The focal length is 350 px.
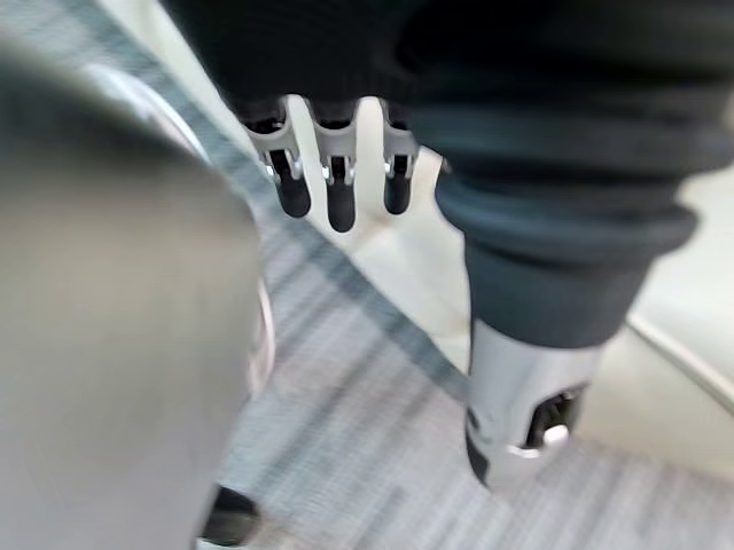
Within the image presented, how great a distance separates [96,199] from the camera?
0.14 m

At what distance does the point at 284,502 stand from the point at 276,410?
132mm

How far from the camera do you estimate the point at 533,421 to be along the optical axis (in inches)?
3.10

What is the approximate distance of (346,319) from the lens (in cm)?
58.7

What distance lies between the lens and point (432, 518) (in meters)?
0.61

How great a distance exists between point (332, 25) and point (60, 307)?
0.14 m

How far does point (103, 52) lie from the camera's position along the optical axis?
22.01 inches

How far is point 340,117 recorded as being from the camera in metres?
0.12

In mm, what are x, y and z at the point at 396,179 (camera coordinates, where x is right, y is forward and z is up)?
(8, 158, 48)

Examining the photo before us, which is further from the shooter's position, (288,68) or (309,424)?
(309,424)

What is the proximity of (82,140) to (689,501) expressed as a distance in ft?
4.38

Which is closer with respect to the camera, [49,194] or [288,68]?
[288,68]

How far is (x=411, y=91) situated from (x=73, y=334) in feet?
0.49

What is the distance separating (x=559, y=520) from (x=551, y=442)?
2.776ft

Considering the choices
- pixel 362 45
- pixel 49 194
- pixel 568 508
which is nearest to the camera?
pixel 362 45

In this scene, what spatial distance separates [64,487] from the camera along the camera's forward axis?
0.13 metres

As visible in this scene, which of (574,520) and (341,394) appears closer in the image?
(341,394)

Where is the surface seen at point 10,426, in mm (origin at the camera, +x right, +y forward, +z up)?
(-121, 111, -47)

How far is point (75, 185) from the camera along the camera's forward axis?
13.2cm

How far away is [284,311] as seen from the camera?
0.55 m

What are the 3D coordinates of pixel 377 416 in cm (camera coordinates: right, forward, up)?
(0.0, 58.4, -22.4)

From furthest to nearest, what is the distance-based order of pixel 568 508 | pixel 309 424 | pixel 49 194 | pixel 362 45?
pixel 568 508 > pixel 309 424 > pixel 49 194 > pixel 362 45

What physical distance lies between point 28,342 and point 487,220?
0.496 ft
